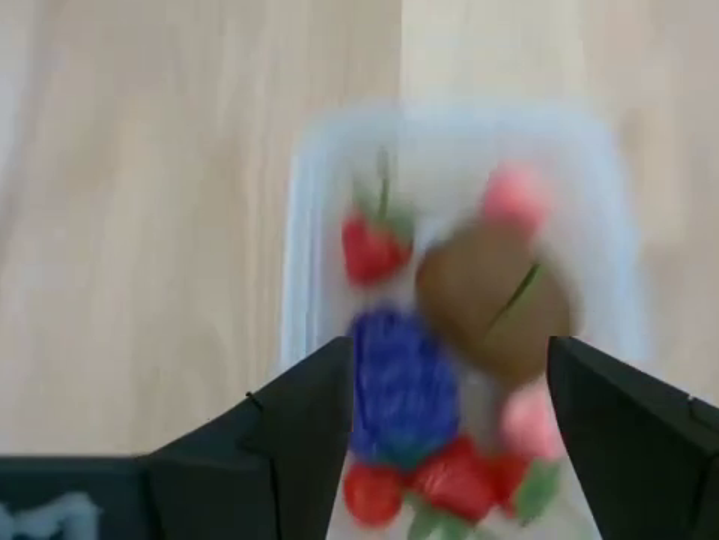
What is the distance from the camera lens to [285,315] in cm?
22.1

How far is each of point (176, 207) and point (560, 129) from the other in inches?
7.45

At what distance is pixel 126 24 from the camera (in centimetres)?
26.7

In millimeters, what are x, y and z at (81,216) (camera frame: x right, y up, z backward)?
(-132, 25, -244)

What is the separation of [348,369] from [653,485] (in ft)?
0.17

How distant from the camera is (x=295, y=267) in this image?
226 millimetres

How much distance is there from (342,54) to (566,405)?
216mm

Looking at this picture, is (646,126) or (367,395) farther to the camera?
(646,126)

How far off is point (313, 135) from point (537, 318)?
0.459ft

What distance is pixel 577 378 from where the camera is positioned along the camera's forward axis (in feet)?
0.28

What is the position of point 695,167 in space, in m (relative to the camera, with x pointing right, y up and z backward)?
(0.160, 0.049, -0.216)

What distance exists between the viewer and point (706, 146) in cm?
21.8

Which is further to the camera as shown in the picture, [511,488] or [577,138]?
[577,138]

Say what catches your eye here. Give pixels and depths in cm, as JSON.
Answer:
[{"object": "tupperware", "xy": [303, 179], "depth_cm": 23.6}]

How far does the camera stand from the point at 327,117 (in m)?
0.24

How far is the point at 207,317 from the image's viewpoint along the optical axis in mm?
225

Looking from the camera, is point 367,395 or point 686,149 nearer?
point 367,395

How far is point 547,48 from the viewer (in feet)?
0.78
